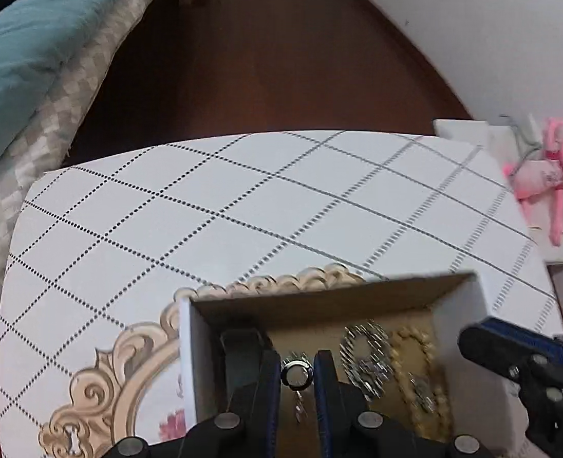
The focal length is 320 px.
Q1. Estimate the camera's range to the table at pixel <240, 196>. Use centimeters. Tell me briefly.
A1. The z-distance from the camera to the table at pixel <240, 196> is 26.9 centimetres.

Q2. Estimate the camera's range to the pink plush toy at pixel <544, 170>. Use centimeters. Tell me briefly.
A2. The z-distance from the camera to the pink plush toy at pixel <544, 170> is 56.3 centimetres.

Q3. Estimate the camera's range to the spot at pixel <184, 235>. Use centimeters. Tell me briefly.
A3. The z-distance from the camera to the spot at pixel <184, 235> is 24.8 centimetres.

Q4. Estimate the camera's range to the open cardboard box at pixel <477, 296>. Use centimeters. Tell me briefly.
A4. The z-distance from the camera to the open cardboard box at pixel <477, 296> is 16.7 centimetres.

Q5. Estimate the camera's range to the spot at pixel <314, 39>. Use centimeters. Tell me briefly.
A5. The z-distance from the camera to the spot at pixel <314, 39> is 127.8 centimetres.

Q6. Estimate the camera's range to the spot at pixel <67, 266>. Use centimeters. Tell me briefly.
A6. The z-distance from the camera to the spot at pixel <67, 266> is 22.9 centimetres.

